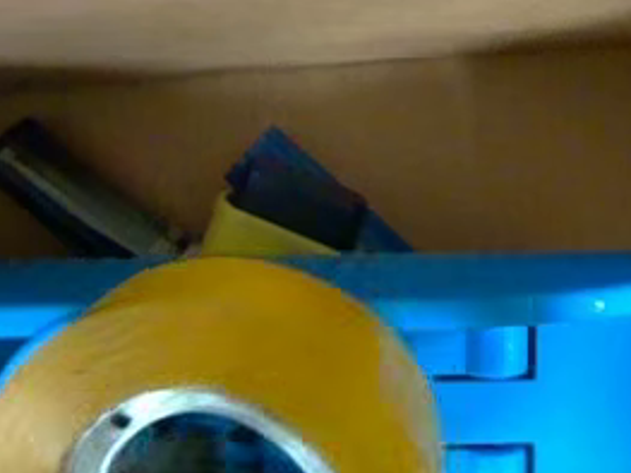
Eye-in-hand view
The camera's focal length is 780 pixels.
Give the depth of the point at [207, 450] relative to the camera. Answer: approximately 9.4 cm
Give the depth of the point at [181, 202] relative to the camera. Answer: approximately 16.6 cm
Give the depth of the point at [397, 85] relative to the camera. Answer: approximately 16.0 cm
